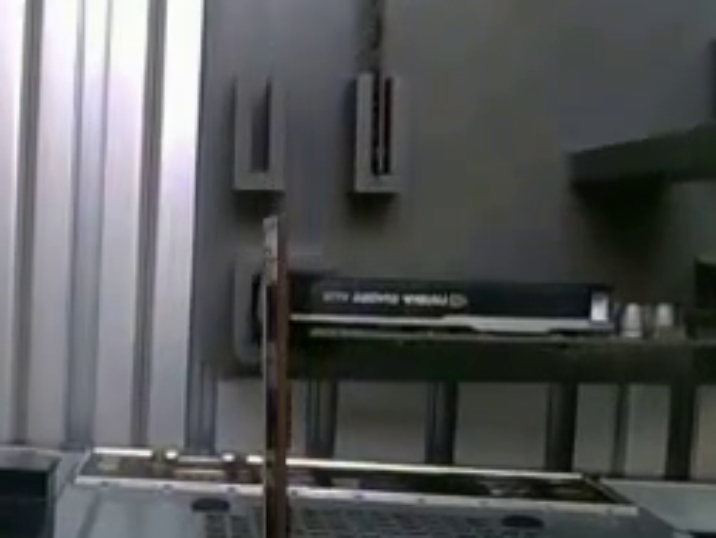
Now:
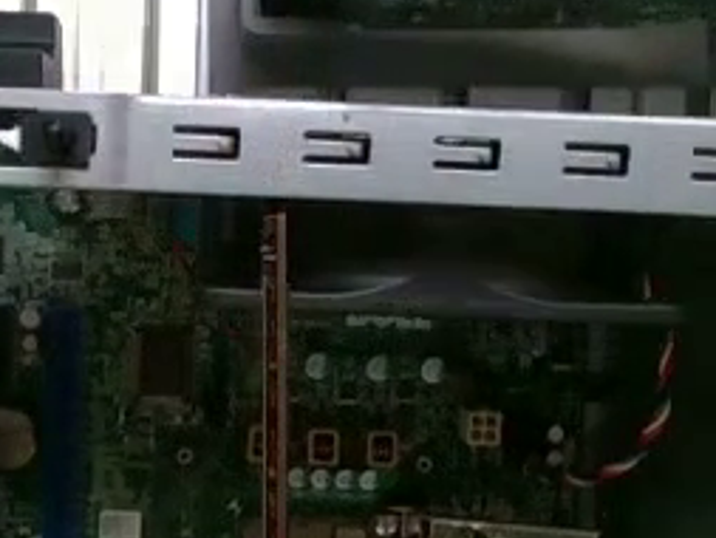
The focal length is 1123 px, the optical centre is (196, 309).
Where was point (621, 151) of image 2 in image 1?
out of view
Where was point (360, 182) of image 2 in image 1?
out of view
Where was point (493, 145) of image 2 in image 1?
out of view
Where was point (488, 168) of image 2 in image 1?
out of view
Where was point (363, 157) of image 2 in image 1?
out of view
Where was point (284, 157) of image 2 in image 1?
out of view
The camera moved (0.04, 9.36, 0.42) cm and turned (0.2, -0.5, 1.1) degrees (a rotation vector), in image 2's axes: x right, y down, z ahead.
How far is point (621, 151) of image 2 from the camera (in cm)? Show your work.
Match in image 1: out of view, so can't triangulate
Estimated depth: about 18.9 cm
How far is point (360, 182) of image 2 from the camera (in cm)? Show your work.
Match in image 1: out of view, so can't triangulate
Estimated depth: about 19.0 cm
